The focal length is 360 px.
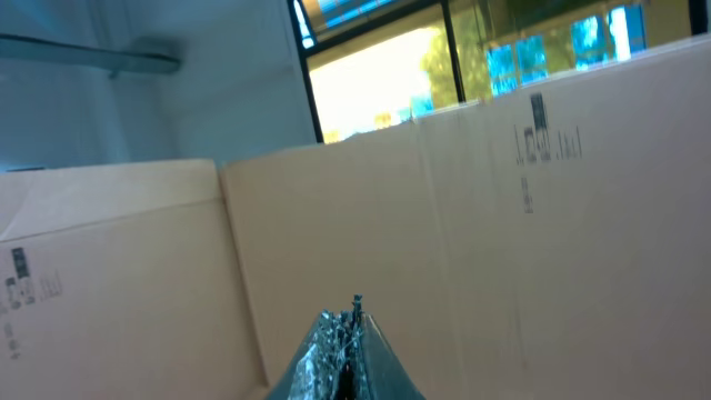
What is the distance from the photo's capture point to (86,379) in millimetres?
844

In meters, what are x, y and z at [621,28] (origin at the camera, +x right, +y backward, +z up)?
(1.709, -2.264, 1.079)

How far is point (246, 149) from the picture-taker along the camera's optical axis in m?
3.404

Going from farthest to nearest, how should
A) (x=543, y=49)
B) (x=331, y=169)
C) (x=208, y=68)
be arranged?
(x=208, y=68) > (x=543, y=49) > (x=331, y=169)

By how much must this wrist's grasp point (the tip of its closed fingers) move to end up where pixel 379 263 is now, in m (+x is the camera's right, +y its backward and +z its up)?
(0.068, -0.808, -0.129)

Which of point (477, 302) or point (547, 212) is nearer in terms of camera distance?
point (547, 212)

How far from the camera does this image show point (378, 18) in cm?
272.8

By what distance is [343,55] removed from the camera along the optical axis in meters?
2.930

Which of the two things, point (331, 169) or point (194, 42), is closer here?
point (331, 169)

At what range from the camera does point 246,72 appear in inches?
128.26

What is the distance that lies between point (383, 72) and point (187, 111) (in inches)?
85.60

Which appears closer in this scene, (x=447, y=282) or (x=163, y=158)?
(x=447, y=282)

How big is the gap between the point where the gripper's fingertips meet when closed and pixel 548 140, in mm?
685

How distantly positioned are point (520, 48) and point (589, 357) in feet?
7.866

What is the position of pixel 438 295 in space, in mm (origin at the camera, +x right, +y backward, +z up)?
(199, -835, -224)

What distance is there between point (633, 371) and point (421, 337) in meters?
0.413

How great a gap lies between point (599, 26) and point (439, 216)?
2.370 metres

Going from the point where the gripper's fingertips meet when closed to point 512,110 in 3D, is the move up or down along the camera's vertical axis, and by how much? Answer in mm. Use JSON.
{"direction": "up", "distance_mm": 201}

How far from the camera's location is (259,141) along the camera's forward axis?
3309 millimetres

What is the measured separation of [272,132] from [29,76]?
7.476 feet

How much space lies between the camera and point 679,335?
0.614m

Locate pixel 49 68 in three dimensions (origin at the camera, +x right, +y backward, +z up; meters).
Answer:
(-2.833, -3.339, 1.216)

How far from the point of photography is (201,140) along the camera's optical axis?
3.696m

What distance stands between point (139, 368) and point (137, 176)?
524 mm

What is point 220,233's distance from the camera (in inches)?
48.78

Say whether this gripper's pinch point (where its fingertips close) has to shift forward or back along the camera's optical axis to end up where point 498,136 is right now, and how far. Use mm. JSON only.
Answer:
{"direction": "forward", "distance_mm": 606}

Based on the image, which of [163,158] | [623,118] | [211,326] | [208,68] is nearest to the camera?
[623,118]
